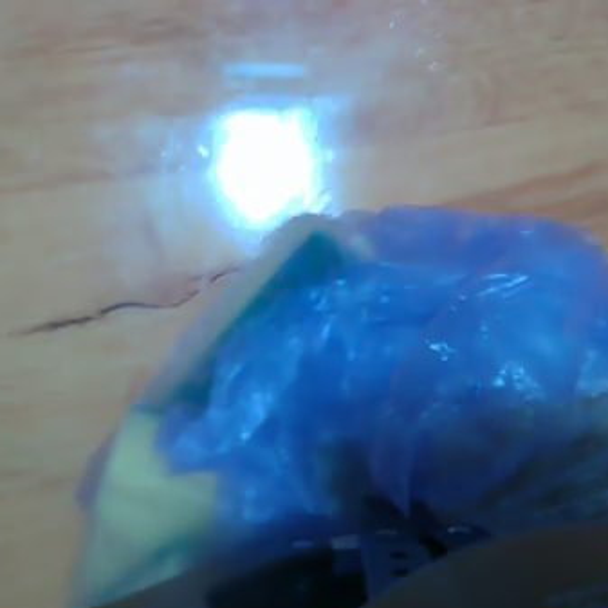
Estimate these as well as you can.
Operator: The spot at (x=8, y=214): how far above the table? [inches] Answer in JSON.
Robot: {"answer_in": 0.0}
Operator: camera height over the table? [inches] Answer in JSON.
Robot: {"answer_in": 13.6}
